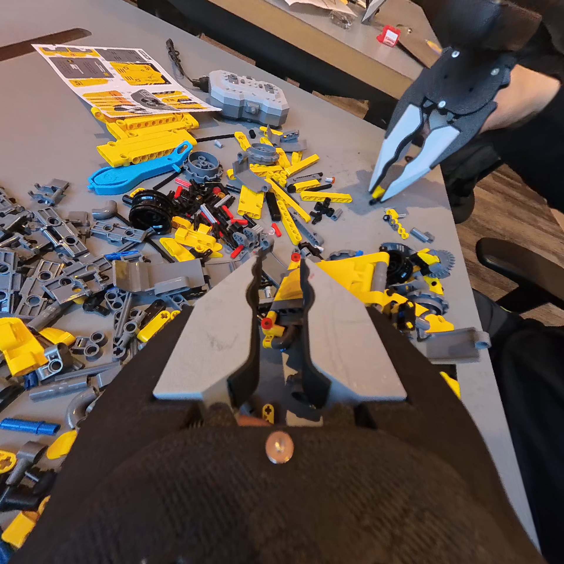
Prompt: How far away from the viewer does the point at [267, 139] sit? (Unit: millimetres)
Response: 311 millimetres

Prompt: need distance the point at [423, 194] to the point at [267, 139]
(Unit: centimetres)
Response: 25.9 centimetres

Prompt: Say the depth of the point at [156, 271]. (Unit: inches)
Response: 6.8 inches

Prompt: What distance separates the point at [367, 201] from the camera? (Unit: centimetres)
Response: 32.1 centimetres

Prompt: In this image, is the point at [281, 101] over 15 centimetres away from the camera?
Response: yes

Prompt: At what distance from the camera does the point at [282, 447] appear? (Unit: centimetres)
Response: 5.2 centimetres

